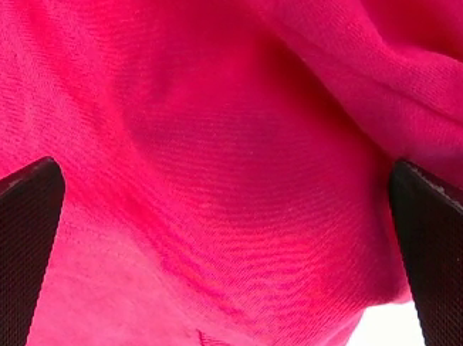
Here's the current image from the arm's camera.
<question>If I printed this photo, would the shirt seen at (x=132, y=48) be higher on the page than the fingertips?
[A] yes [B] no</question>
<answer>[A]</answer>
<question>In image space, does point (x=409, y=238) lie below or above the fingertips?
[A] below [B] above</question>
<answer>[A]</answer>
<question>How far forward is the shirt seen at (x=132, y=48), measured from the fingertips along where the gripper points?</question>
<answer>0.027 m.</answer>
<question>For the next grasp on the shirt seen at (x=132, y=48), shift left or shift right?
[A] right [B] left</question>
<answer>[B]</answer>
